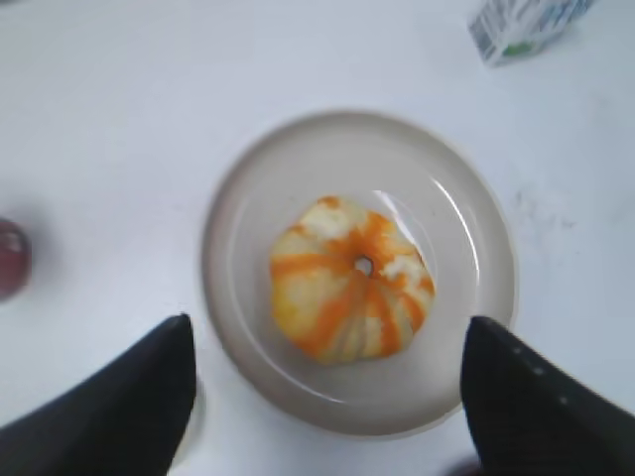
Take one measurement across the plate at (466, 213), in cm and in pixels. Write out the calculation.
Actual span ~ 23.0 cm
Opposite edges: (275, 404), (435, 137)
Span in pixels = sqrt((435 - 275)**2 + (404 - 137)**2) = 311 px
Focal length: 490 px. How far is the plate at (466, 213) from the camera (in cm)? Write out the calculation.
Depth = focal length * actual span / span in pixels = 490 * 23.0 / 311 = 36.2 cm
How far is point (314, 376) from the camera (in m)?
0.329
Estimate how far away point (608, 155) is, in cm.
41.9
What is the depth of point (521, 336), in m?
0.369
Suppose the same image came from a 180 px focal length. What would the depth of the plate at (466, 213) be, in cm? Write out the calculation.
Depth = focal length * actual span / span in pixels = 180 * 23.0 / 311 = 13.3 cm
